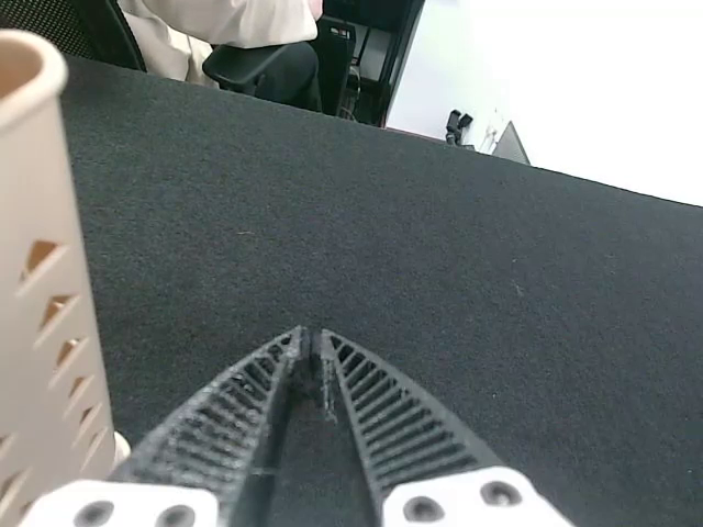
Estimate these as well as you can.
> With the basket located at <38, 276> as zero, what's the depth of point <376, 255>? I need it in inches. No need to be exact.
10
> Which is nearer to us in this shot, point <269, 210> or point <647, 33>?
point <269, 210>
> What is the distance between point <647, 33> and the basket located at <38, 276>, measured point to point? I need it in inches. No need to be exact.
51
> Camera distance of point <166, 288>? I need it in inches. No need to be exact.
11
> Does point <321, 303> lie beyond 20 in of the camera? Write 1 for yes and 0 for no.
0
> Camera-to-point <514, 194> range? I need it in inches. No need to be exact.
17
> For this image, is point <425, 66> less than 100 in away from the camera? Write 1 for yes and 0 for no.
1
